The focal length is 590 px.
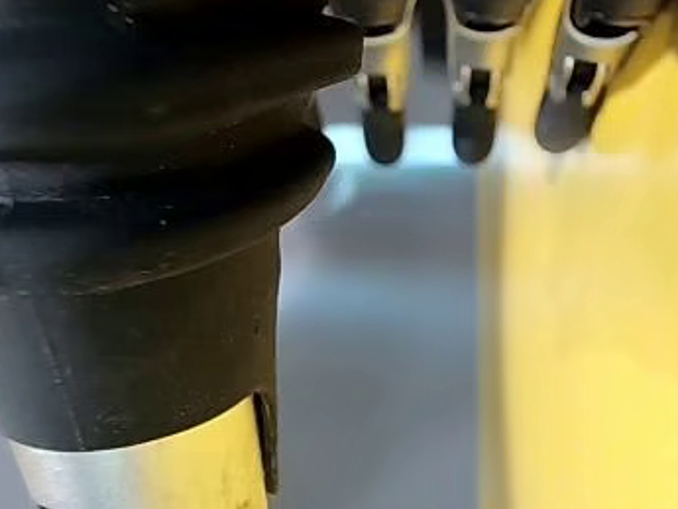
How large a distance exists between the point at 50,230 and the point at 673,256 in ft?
0.33

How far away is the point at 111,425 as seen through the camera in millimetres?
72

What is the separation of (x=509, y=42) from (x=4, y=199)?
0.391 feet

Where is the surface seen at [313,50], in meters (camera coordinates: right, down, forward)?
(-0.002, -0.018, 0.052)

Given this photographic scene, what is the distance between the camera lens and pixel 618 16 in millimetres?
105

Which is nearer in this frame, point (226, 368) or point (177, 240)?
point (177, 240)

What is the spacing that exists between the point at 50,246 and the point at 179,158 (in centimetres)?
1.3

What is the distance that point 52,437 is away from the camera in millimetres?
73

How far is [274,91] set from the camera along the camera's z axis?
1.97 inches

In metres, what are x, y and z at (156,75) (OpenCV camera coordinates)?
(-0.013, -0.013, 0.044)

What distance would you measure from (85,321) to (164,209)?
15mm

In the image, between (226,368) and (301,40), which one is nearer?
(301,40)

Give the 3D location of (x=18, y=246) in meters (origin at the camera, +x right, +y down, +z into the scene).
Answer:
(-0.028, -0.001, 0.055)

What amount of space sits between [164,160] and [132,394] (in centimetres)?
2.8

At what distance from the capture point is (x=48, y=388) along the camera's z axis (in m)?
0.07

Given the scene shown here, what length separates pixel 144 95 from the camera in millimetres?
44

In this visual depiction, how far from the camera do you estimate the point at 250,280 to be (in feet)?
0.23

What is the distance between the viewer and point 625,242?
0.14 m

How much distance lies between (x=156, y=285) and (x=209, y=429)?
0.03 meters

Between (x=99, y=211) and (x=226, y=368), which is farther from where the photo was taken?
(x=226, y=368)

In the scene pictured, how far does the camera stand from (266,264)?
2.83 inches
